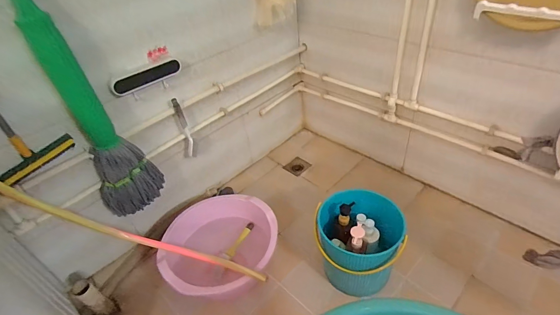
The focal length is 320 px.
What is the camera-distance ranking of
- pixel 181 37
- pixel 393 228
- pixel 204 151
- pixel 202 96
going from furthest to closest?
pixel 204 151 > pixel 202 96 > pixel 181 37 > pixel 393 228

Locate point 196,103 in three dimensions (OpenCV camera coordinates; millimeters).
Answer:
(-310, -198, 1164)

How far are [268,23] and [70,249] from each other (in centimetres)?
106.2

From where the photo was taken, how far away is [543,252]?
1087 millimetres

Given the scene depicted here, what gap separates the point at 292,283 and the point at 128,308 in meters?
0.588

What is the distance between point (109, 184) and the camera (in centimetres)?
97.6

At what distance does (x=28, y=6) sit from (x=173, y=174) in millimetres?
687

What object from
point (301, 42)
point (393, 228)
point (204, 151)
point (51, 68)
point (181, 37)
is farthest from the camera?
point (301, 42)

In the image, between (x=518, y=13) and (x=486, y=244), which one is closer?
(x=518, y=13)

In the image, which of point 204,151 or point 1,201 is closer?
point 1,201

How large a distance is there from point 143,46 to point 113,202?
499 mm

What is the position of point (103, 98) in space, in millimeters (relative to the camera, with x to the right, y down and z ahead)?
(-514, -171, 922)

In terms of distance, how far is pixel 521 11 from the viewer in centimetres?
69.7

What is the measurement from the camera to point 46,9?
0.766 meters

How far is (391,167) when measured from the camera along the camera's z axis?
4.901 feet

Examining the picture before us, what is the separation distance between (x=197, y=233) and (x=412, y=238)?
0.818 m

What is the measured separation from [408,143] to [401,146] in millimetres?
45

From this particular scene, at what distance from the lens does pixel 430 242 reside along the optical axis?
46.91 inches

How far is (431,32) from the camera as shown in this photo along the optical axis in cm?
103.7

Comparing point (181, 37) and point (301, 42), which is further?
point (301, 42)

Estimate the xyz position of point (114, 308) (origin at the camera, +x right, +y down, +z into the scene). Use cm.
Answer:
(-55.8, 50.8, 106.2)

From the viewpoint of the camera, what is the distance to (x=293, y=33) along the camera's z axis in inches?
55.97

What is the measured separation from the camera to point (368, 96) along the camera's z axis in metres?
1.308
